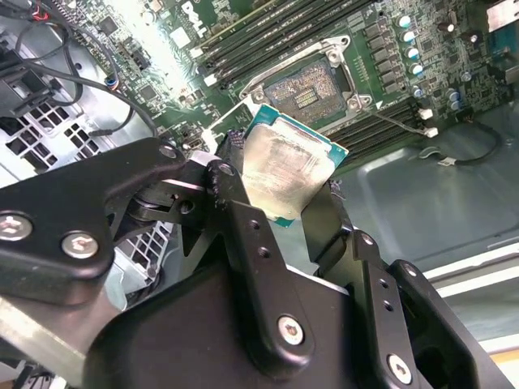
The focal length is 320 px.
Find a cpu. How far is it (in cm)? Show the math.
Pixel: (289, 174)
Opposite edges: (243, 146), (319, 190)
Size in pixels = sqrt((319 - 243)^2 + (190 - 146)^2) = 88 px
True size ≈ 4.2 cm
Depth = focal length * true size / size in pixels = 320 * 4.2 / 88 = 15.3 cm
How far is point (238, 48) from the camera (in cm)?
26.0
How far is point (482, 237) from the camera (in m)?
0.21
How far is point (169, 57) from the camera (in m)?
0.27
